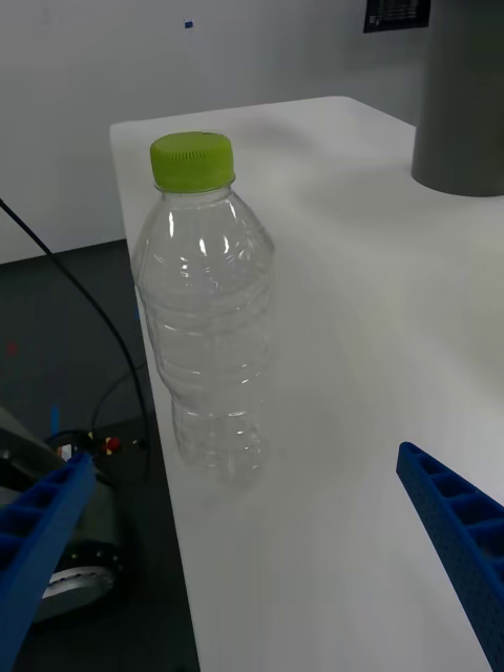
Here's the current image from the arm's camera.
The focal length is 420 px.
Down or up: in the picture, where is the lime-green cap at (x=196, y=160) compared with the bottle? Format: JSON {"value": "up"}
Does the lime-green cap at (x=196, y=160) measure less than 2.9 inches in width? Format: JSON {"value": true}
